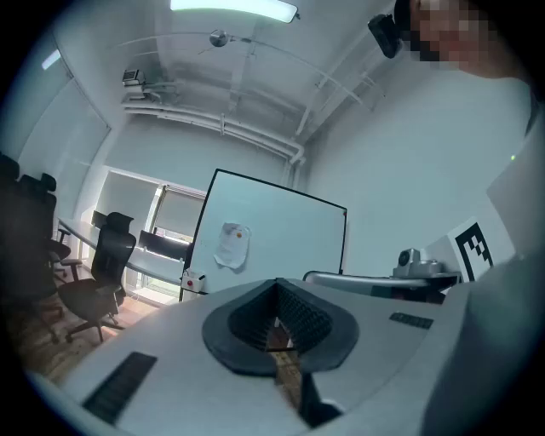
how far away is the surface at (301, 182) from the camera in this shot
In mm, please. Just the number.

2266

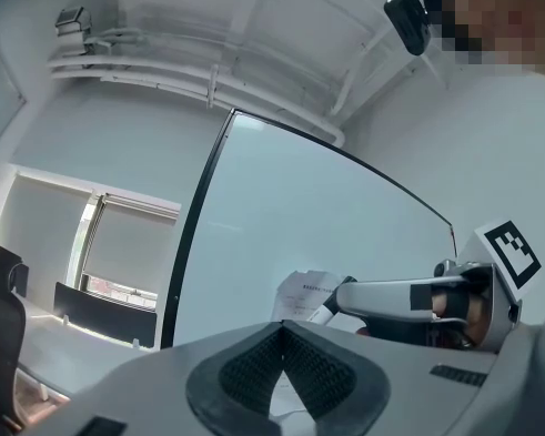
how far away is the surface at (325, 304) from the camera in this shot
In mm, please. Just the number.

133

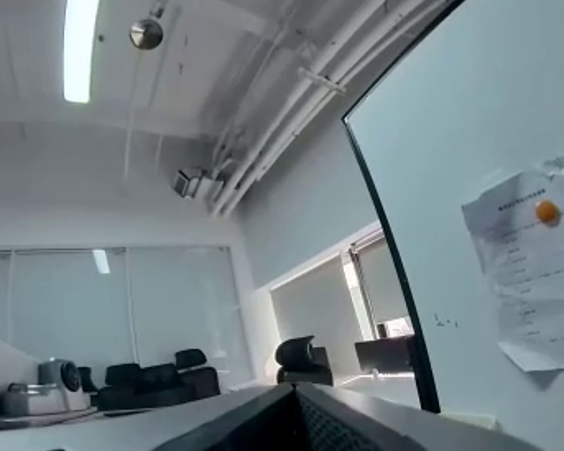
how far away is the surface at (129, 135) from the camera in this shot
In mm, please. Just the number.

1974

